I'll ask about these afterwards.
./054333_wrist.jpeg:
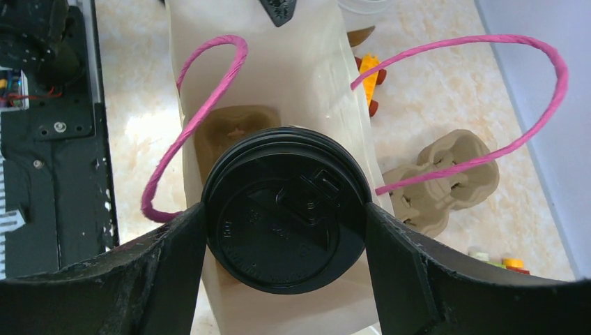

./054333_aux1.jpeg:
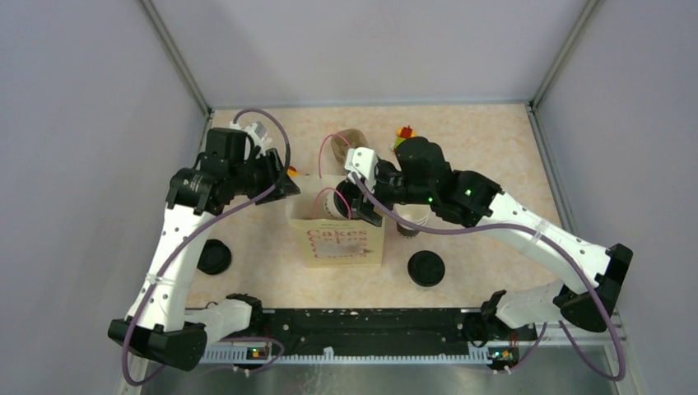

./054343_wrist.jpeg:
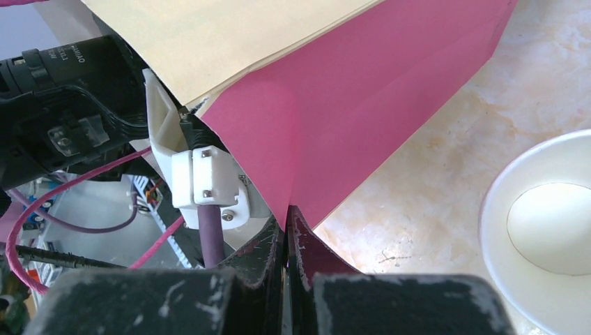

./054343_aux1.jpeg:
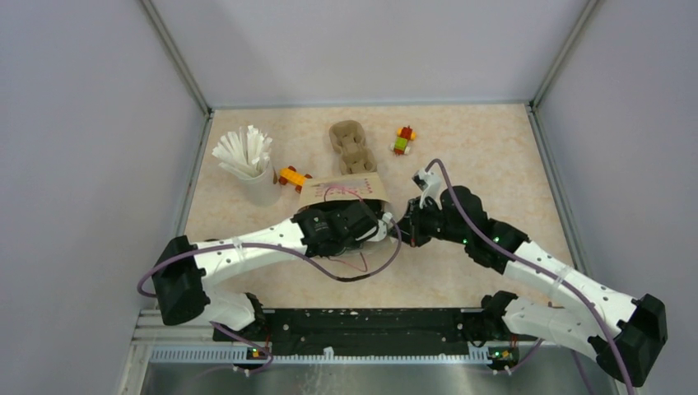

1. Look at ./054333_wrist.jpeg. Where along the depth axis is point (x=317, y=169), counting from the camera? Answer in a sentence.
Point (x=317, y=169) has a depth from the camera of 13.2 cm.
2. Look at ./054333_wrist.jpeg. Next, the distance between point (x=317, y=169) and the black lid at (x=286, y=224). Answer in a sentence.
Going straight from point (x=317, y=169) to the black lid at (x=286, y=224) covers 2.9 cm.
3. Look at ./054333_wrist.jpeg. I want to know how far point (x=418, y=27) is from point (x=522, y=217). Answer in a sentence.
Point (x=418, y=27) and point (x=522, y=217) sit about 39.7 cm from each other.
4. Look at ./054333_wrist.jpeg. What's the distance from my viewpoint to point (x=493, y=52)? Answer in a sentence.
Point (x=493, y=52) has a depth from the camera of 60.4 cm.
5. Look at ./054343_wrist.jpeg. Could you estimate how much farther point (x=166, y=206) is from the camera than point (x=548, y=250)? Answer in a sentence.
The depth gap between point (x=548, y=250) and the farther point (x=166, y=206) is 28.2 cm.
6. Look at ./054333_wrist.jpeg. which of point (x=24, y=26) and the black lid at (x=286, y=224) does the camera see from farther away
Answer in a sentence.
Comparing how far point (x=24, y=26) and the black lid at (x=286, y=224) are from the camera, the farther is point (x=24, y=26).
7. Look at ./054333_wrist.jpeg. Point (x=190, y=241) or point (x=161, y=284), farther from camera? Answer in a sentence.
Comparing point (x=161, y=284) and point (x=190, y=241), the more distant object is point (x=190, y=241).
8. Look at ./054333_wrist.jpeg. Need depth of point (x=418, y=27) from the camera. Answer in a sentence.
Measured from the camera, point (x=418, y=27) is 57.5 cm away.
